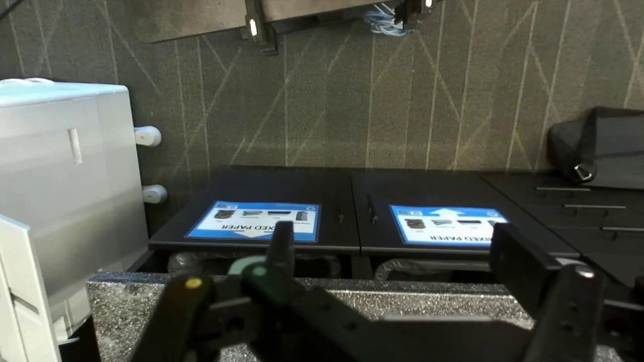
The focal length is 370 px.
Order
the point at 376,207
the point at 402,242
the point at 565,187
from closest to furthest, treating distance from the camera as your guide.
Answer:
the point at 402,242, the point at 376,207, the point at 565,187

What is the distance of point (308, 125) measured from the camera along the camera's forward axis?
1373 millimetres

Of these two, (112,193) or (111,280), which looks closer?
(111,280)

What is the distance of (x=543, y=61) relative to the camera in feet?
4.234

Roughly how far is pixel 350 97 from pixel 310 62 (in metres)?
0.189

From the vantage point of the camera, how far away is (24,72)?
1.356 m

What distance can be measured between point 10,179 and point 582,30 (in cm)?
172.2

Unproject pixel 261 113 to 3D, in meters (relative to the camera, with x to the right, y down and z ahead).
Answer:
(-0.230, -0.256, 1.366)

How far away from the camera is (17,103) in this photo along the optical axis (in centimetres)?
84.9

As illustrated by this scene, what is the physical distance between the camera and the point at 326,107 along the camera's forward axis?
1.351 m

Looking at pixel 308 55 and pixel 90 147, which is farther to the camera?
pixel 308 55

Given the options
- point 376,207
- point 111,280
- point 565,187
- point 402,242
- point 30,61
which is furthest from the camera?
point 30,61

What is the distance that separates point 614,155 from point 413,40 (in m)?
0.740

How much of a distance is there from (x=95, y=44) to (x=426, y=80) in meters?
1.184

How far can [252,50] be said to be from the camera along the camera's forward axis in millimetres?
1299

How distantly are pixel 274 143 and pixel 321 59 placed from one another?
35.1 centimetres

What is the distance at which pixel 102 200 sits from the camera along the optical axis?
1175 mm

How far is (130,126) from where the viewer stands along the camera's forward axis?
132.9 centimetres

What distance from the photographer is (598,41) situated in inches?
49.88

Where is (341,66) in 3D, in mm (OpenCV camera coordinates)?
(64, -413, 1306)

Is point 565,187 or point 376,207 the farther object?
point 565,187

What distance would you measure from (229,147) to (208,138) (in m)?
0.087

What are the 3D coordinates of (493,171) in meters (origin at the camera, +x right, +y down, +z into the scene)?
(0.646, -0.043, 1.403)
